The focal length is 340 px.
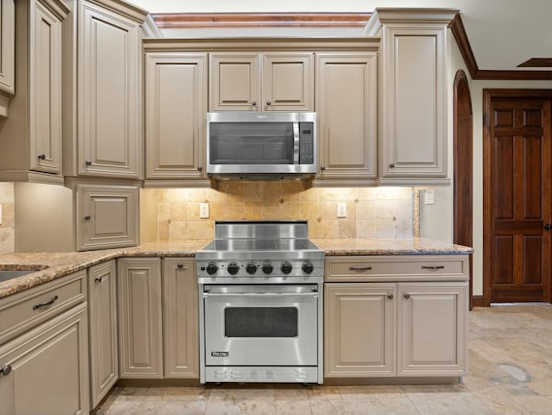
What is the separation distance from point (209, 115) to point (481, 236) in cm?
329

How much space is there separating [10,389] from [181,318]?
988mm

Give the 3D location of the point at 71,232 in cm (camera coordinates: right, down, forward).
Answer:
(-124, 15, 204)

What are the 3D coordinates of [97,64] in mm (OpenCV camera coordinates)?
(-1132, -903, 2131)

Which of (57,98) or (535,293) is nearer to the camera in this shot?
(57,98)

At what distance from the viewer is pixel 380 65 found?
8.07 ft

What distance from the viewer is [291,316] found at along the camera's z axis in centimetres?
216

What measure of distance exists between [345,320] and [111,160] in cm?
182

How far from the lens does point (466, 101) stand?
370cm

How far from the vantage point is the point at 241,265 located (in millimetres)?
2116

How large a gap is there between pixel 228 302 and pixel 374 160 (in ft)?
4.68

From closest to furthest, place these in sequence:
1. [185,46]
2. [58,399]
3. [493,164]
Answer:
[58,399], [185,46], [493,164]

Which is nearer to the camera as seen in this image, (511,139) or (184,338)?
(184,338)

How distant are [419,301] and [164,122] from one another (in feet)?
6.92

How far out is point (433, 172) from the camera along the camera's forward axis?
96.3 inches

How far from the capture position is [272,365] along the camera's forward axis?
2.15 metres

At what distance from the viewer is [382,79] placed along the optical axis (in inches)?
96.0

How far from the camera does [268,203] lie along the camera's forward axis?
281 centimetres

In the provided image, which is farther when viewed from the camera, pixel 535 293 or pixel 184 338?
pixel 535 293

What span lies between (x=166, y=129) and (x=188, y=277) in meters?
1.07

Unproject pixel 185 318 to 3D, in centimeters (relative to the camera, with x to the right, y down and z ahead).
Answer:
(-57, 70, 214)

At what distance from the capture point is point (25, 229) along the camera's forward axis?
80.4 inches

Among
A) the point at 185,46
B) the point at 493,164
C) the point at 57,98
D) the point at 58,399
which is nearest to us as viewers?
the point at 58,399
